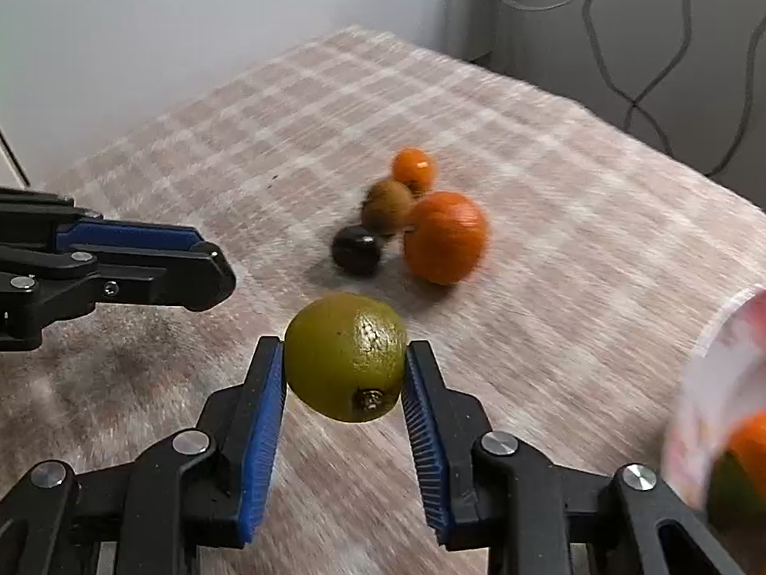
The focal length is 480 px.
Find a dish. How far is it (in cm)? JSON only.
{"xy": [693, 386], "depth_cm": 12.0}
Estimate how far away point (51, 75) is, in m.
0.319
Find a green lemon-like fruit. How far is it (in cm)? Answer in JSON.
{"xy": [345, 357], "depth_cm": 10.8}
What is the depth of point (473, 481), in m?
0.072
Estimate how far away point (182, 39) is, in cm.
37.7
